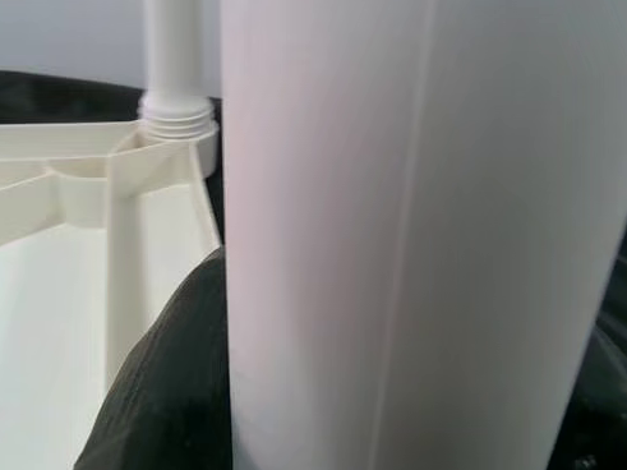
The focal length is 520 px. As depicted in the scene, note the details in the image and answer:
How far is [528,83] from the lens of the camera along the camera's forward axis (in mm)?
43

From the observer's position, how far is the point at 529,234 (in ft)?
0.162

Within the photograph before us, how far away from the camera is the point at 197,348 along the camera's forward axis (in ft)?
0.204

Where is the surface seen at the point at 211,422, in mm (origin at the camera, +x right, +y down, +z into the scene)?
(-11, 21, 59)

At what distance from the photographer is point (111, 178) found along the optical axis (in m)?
0.364

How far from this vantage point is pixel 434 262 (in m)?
0.050

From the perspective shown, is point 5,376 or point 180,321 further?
point 5,376

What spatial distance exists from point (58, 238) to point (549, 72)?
1.135 ft

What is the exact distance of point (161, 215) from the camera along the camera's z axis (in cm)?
36.0

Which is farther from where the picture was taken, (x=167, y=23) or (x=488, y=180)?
(x=167, y=23)

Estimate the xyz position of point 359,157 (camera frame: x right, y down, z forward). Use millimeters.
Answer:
(4, -7, 47)

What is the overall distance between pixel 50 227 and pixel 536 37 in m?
0.359

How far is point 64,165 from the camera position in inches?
14.10

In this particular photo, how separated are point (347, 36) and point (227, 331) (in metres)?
0.038

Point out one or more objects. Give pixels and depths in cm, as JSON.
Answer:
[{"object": "leg", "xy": [413, 206], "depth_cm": 4.8}]

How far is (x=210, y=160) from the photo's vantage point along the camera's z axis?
17.24 inches

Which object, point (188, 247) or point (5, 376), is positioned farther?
point (188, 247)
